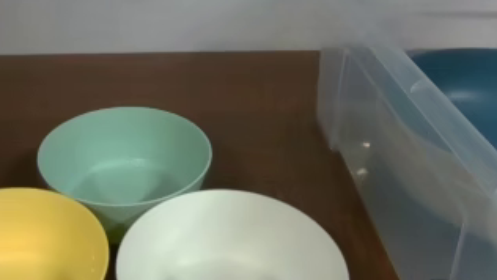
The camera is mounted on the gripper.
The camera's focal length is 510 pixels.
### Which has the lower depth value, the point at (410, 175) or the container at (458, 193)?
container at (458, 193)

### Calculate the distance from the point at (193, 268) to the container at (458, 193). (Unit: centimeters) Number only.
15.8

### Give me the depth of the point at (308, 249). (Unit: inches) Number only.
11.9

